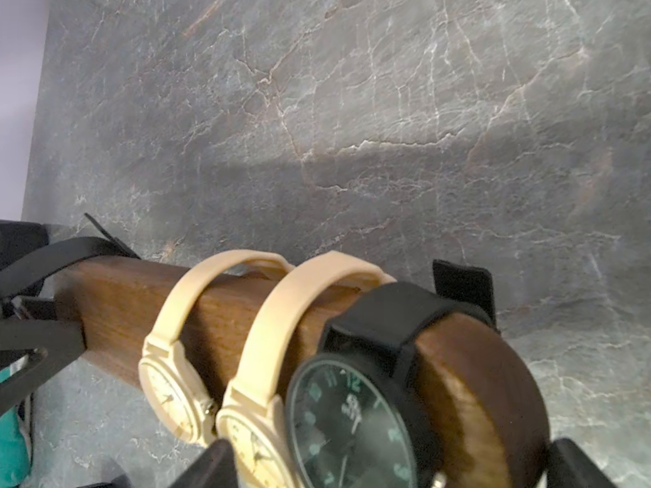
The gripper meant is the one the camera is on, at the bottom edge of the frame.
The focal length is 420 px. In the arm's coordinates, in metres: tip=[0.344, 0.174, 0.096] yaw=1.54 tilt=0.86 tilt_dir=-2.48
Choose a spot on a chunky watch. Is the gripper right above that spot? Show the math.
Chunky watch: at (172, 384)
Going straight down, the gripper lands at: (389, 467)
Gap right in the image ≈ -0.077 m
Gap up in the image ≈ 0.010 m
Image right, in the arm's axes = (cos(yaw), sin(yaw)) = (cos(1.54), sin(1.54)) = (0.031, 1.000)
Image up, in the arm's axes = (-sin(yaw), cos(yaw)) = (-1.000, 0.031)
Move = gap right * image right + gap up * image up = -0.077 * (0.031, 1.000) + 0.010 * (-1.000, 0.031) = (-0.012, -0.077) m
Goal = tip + move = (0.344, 0.174) + (-0.012, -0.077) = (0.332, 0.097) m
Distance to move = sqrt((-0.012)^2 + (-0.077)^2) = 0.078 m
Lined up (within 0.02 m)? 0.078 >= 0.02, so no
